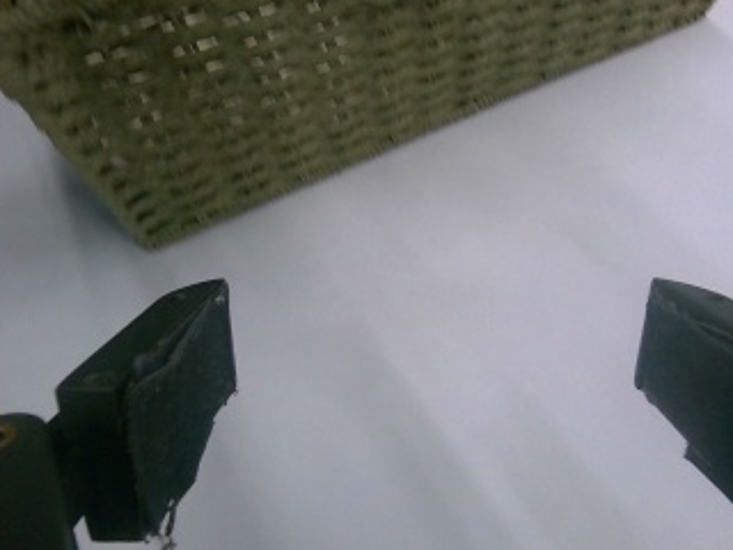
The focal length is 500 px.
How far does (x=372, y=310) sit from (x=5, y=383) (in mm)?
164

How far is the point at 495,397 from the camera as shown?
202 millimetres

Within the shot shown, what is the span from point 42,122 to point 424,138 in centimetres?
17.7

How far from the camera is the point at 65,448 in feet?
0.211

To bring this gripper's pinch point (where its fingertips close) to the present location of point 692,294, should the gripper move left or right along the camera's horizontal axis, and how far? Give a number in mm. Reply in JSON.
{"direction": "right", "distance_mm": 40}

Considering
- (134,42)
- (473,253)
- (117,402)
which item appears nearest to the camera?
(117,402)

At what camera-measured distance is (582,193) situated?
0.250m

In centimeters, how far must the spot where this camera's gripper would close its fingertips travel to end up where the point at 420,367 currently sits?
10.5

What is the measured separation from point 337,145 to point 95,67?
0.361ft

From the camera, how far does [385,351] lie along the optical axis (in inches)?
8.52

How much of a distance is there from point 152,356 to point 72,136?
156mm

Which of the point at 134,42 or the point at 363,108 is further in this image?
the point at 363,108

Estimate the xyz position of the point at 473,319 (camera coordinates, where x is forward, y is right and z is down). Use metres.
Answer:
(0.221, 0.048, 0.020)

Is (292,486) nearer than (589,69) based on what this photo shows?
Yes

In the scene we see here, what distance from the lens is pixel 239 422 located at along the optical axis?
207 mm

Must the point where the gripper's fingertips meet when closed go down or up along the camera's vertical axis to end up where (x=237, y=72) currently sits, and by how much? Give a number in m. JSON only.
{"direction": "up", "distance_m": 0.086}

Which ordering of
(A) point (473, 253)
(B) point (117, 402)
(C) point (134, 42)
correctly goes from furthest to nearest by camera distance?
(A) point (473, 253) → (C) point (134, 42) → (B) point (117, 402)

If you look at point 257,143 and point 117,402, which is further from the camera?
point 257,143

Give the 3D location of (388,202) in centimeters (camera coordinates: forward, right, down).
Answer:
(25.6, 1.2, -3.7)

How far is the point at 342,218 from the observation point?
25.4 cm

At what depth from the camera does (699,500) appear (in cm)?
17.5

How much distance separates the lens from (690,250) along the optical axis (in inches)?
8.96

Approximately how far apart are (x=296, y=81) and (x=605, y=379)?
0.180 meters

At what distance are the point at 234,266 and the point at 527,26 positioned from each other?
190mm

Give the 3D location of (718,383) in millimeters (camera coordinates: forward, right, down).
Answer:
(71, 52, 16)

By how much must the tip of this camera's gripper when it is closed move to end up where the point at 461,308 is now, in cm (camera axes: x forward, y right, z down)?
(11.2, 2.8, 0.9)

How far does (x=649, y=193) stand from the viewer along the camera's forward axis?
24.6 centimetres
